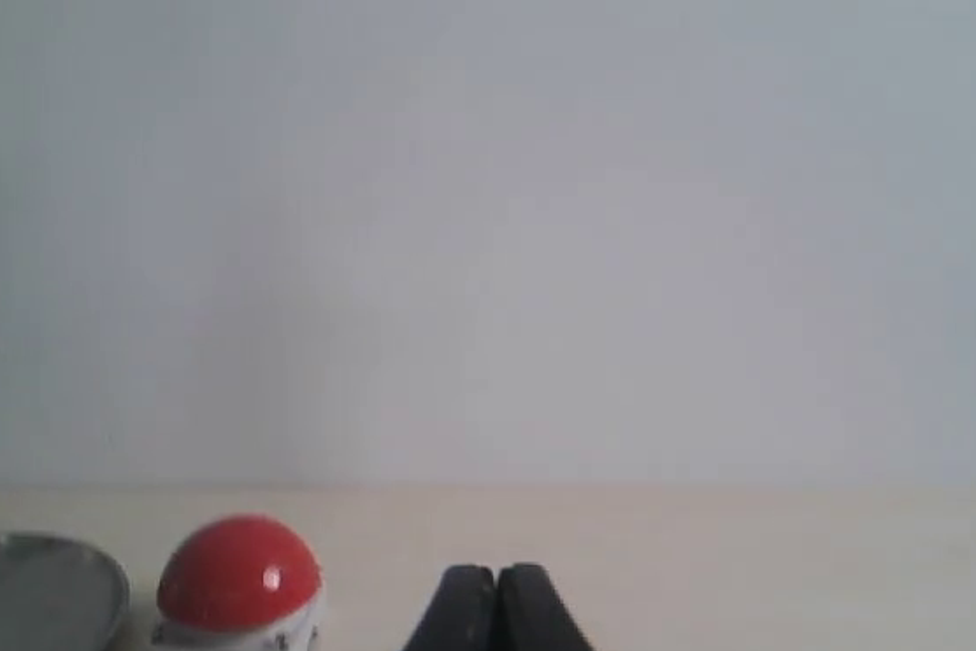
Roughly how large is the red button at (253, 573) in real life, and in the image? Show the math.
Physical size: about 8.6 cm
Edge pixels: (164, 573), (318, 573)
Size in pixels = 318 - 164 = 154 px
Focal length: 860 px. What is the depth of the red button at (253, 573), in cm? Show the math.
Depth = focal length * physical size / size in pixels = 860 * 8.6 / 154 = 48.0 cm
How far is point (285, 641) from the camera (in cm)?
48.2
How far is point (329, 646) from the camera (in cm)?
51.7
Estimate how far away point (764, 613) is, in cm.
53.9
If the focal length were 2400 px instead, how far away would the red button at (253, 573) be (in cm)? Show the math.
Depth = focal length * physical size / size in pixels = 2400 * 8.6 / 154 = 134.0 cm
